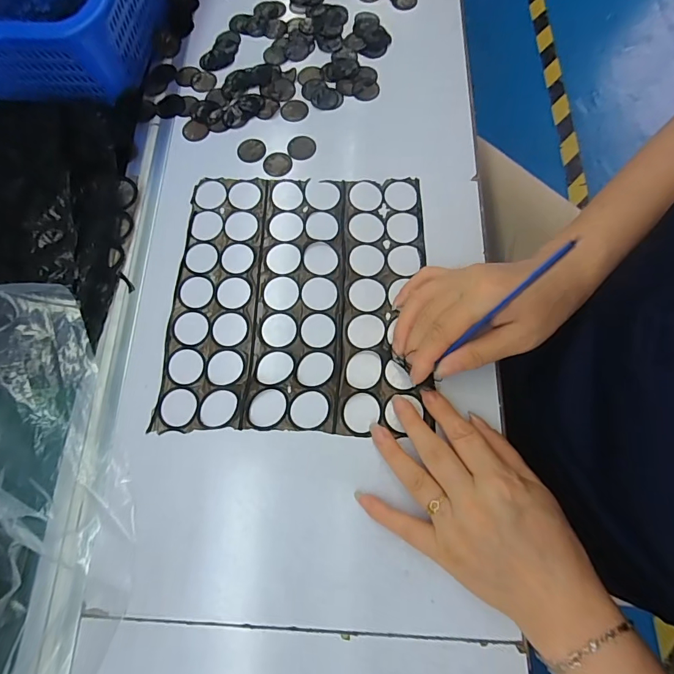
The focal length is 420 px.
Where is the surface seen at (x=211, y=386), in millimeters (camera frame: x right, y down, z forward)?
(-102, 39, 338)

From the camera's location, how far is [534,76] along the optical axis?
1315 millimetres

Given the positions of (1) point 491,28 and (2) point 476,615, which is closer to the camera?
(2) point 476,615

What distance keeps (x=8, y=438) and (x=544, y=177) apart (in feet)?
4.368

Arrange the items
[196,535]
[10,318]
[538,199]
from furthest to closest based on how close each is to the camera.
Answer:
[538,199], [196,535], [10,318]

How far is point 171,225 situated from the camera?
381mm

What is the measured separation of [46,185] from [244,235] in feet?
0.633

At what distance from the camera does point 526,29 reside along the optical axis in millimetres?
1377

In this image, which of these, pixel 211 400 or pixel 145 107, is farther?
pixel 145 107

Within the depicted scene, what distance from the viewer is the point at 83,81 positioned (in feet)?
1.244

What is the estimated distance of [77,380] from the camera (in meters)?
0.269

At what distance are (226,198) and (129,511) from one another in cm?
27.1

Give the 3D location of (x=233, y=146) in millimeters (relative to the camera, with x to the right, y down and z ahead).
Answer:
(-103, -188, 404)

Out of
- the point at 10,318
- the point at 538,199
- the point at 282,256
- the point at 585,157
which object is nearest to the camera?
the point at 10,318

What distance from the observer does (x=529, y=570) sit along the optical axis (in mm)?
261

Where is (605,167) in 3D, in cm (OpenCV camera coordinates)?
(74.8, -47.8, 120.1)

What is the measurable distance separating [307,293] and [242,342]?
0.224 ft

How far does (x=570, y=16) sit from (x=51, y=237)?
68.24 inches

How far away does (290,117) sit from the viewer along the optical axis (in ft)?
1.355

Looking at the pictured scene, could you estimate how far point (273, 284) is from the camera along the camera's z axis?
363mm

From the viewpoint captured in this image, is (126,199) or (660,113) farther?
(660,113)

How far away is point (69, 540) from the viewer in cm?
25.1

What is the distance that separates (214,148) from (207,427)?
0.872 ft
